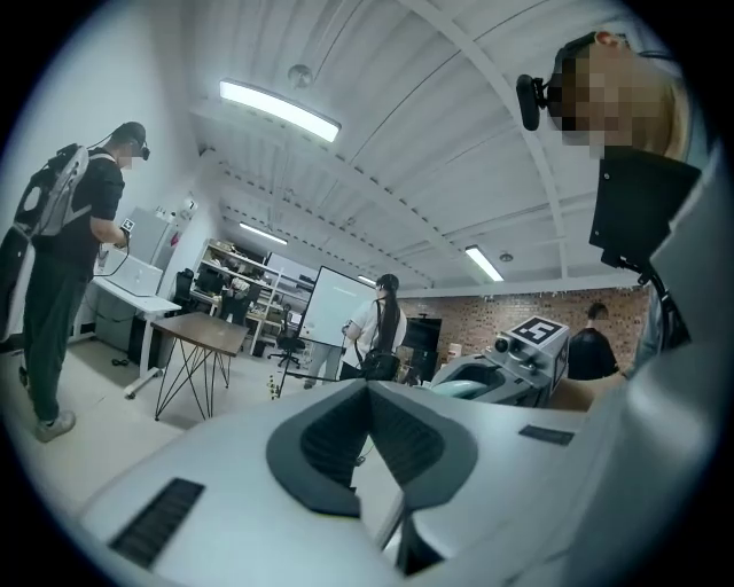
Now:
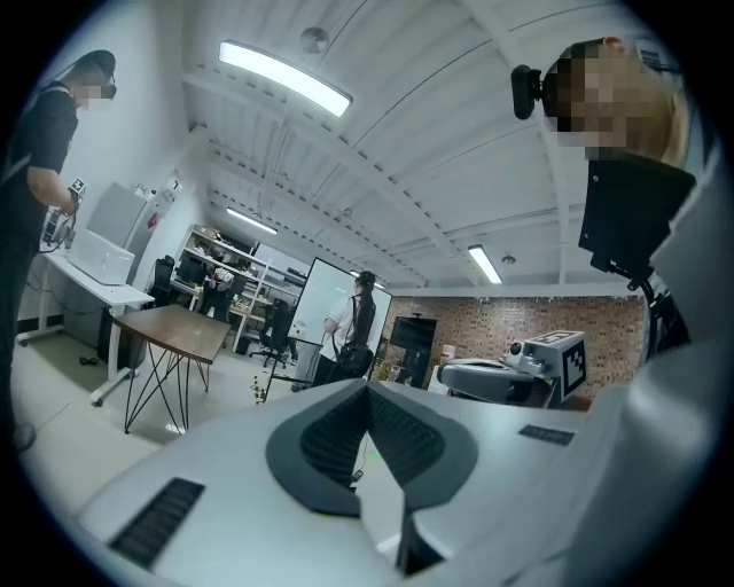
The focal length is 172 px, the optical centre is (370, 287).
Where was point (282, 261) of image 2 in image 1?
[294, 269]
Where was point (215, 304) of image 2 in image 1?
[232, 311]
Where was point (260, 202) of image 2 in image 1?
[270, 215]
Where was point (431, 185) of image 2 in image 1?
[425, 192]
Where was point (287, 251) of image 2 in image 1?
[298, 260]
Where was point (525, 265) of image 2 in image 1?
[524, 261]
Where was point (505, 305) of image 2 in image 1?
[509, 302]
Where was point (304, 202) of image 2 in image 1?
[310, 214]
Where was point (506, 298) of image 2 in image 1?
[510, 295]
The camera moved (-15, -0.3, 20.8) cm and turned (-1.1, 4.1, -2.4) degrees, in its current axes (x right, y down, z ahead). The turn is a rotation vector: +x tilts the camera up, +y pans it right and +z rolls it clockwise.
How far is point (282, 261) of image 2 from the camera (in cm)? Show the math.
Match in image 1: (294, 269)
Lens distortion: small
Without the rotation = (294, 269) rotated by (1.1, -4.1, 2.4) degrees = (280, 261)
Shift in x = 280 - 282 = -2 px, too small to triangulate
Depth by eye ≈ 567.4 cm
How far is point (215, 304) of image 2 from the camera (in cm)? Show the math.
Match in image 1: (232, 311)
Lens distortion: too large to triangulate
Depth by eye ≈ 242.7 cm
